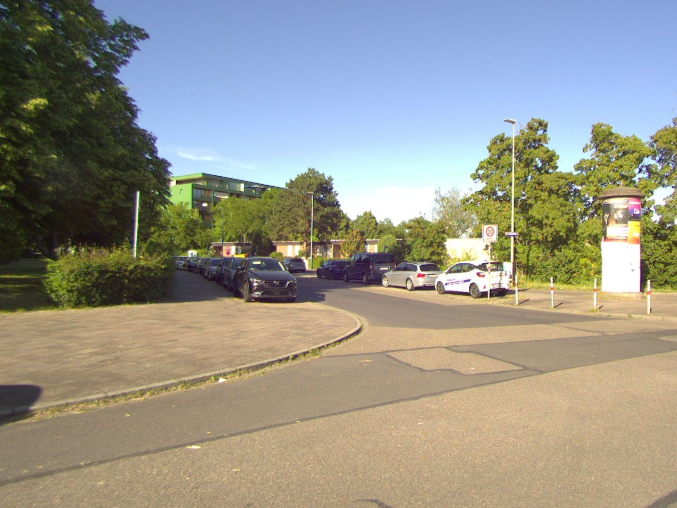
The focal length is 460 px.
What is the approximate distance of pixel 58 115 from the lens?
13414 millimetres

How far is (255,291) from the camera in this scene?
15.7m

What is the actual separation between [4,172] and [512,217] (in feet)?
75.0

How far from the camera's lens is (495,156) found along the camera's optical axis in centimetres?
2808

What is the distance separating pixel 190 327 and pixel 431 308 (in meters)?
7.17

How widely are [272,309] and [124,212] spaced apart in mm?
6733

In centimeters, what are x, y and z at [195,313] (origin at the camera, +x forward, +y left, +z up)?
(1113, 331, -134)

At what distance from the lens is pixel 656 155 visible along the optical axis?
24.8 m

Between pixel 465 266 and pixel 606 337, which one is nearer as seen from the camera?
pixel 606 337

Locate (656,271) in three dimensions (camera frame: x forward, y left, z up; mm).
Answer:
(22049, -15848, -838)

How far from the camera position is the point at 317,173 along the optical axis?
60.7m

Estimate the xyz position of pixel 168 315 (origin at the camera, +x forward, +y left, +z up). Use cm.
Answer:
(1064, 375, -131)

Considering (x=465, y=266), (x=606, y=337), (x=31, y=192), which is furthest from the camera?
(x=465, y=266)

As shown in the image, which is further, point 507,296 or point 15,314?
point 507,296

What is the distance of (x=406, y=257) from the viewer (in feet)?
110

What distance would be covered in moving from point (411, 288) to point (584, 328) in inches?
508

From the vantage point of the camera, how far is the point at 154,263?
48.9ft

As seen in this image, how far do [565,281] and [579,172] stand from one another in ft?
20.3

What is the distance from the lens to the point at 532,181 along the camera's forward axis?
24884 millimetres

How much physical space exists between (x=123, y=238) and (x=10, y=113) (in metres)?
5.00

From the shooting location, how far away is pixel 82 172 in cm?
1464

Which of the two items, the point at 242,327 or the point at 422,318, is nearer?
the point at 242,327

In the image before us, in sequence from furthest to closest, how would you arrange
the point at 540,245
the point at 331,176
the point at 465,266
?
the point at 331,176 → the point at 540,245 → the point at 465,266
